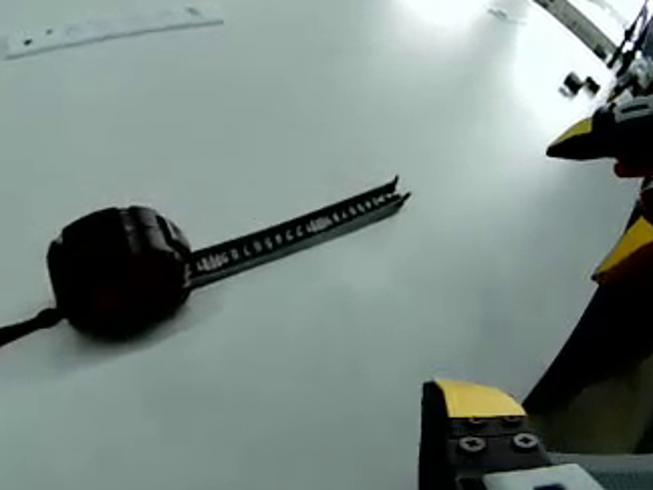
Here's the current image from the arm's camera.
How far away from the viewer does the spot at (416, 359) sit, in inches? Number only.
Answer:
13.1
Range to the spot at (170, 355), in inches? Number only.
Answer:
10.4
Which of the spot at (462, 420) or the spot at (496, 37) is the shorter distance from the camera?
Answer:
spot at (462, 420)
Of the two, the spot at (357, 327) and the spot at (79, 482), which one is farther back?
Answer:
spot at (357, 327)
Is the gap between the camera and the spot at (498, 472) smaller than 5 inches?
Answer:
Yep.
